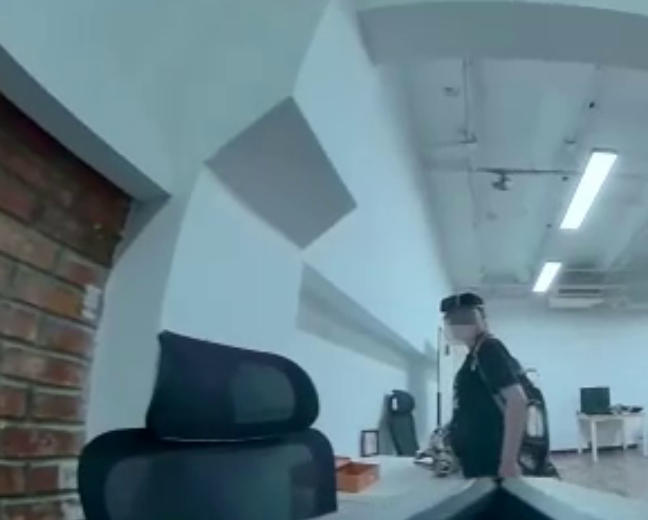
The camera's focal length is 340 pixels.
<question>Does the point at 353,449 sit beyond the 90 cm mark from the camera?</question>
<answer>yes</answer>
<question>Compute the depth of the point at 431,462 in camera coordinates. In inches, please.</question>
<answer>50 in</answer>
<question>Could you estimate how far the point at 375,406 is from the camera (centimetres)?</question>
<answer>205 cm</answer>
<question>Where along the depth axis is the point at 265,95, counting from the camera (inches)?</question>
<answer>28 in</answer>
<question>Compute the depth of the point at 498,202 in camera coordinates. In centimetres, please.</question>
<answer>315 cm</answer>
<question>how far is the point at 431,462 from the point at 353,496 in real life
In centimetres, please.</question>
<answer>45 cm</answer>
